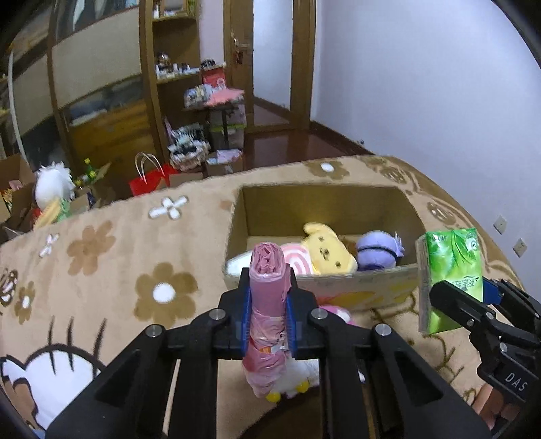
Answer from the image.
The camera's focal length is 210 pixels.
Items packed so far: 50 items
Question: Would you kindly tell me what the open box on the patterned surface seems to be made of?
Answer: It looks like cardboard.

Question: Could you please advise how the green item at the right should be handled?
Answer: Grip it gently, without squeezing hard.

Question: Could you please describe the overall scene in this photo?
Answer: A black gripper reaches over a surface with a beige floral pattern, where an open box holds a few soft-looking colourful items. One gripper is holding something pink in the foreground, and another at the right is beside a green item. Behind them is a room with white walls, wooden shelving and assorted belongings.

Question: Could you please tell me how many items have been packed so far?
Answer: 50 items

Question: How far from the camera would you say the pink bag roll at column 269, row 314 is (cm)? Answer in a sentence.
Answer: From the viewpoint of this photo, the pink bag roll at column 269, row 314 is 10.0 centimeters away.

